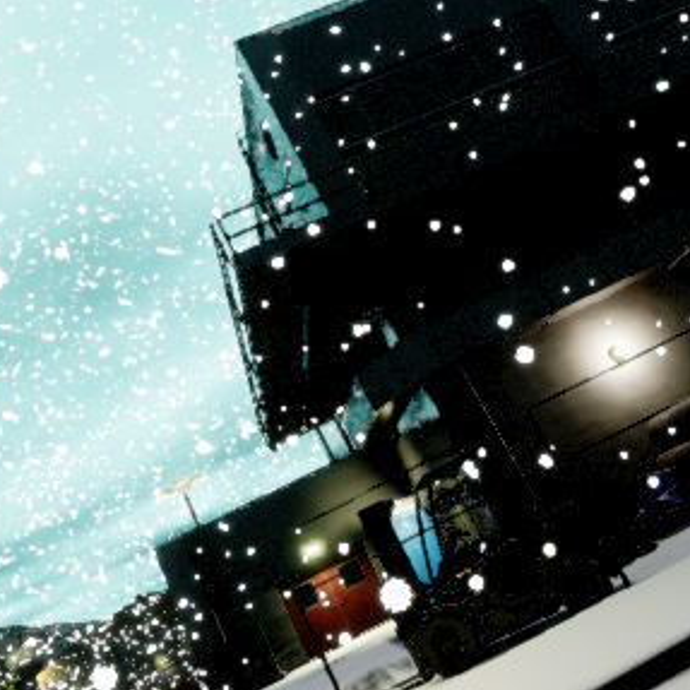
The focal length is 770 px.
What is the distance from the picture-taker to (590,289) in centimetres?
1724

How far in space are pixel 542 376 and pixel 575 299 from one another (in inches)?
77.7

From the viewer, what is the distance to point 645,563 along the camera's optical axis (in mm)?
10270

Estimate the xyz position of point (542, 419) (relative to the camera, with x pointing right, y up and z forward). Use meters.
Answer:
(4.41, -1.70, 17.62)

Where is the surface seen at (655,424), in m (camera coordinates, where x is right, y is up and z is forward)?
(6.74, -1.75, 17.19)

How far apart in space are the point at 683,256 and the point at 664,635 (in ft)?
47.7

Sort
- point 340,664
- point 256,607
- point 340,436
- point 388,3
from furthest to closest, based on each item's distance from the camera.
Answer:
point 340,436, point 256,607, point 388,3, point 340,664

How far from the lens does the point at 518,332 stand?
1723 cm

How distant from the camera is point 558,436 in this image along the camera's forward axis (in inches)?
689

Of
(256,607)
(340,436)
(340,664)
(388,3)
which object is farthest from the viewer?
(340,436)

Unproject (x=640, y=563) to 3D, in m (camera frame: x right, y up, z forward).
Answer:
(3.91, -2.92, 10.46)

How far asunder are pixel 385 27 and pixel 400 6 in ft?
2.76

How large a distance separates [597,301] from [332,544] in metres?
11.3

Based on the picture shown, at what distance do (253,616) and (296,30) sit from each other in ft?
56.2

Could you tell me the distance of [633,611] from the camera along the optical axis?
271 inches

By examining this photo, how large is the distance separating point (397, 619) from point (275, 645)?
1534cm

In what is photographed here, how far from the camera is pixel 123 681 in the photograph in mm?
77350

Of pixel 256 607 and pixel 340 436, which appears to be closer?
pixel 256 607

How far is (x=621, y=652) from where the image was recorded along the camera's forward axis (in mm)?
5546

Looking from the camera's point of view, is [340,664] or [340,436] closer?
[340,664]

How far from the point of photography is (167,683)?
77.6m

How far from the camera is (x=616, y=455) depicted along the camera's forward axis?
17.4 metres

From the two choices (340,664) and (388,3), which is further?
(388,3)
